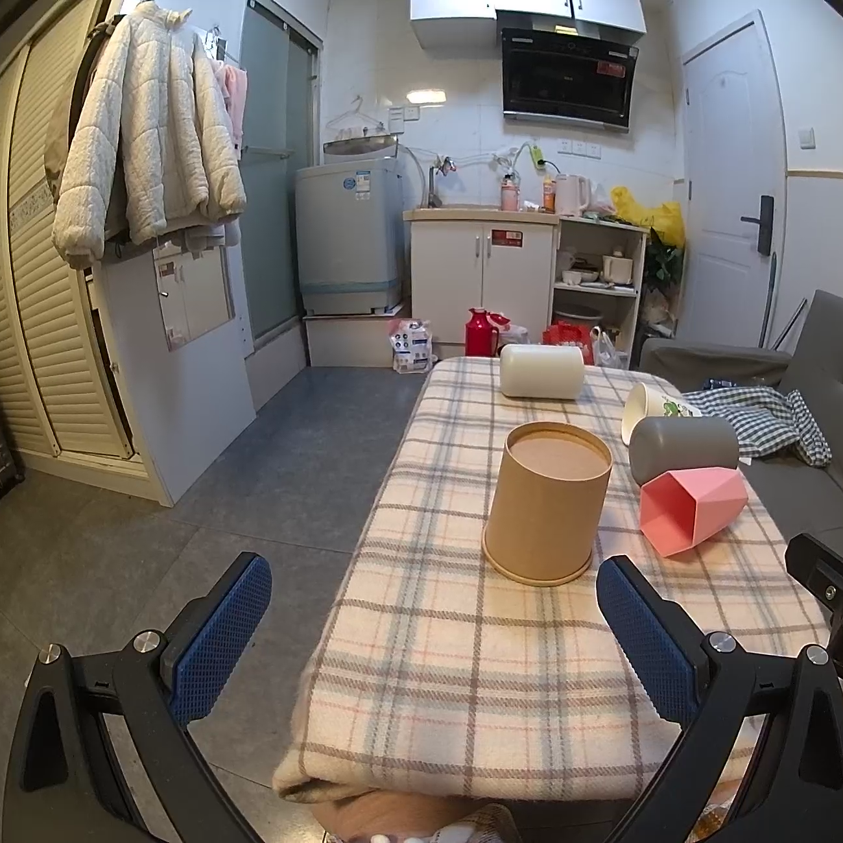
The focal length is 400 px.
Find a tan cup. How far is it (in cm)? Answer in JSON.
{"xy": [545, 502], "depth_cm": 22.9}
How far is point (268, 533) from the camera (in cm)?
99.1
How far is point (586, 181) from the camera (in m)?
1.590
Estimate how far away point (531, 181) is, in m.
1.837
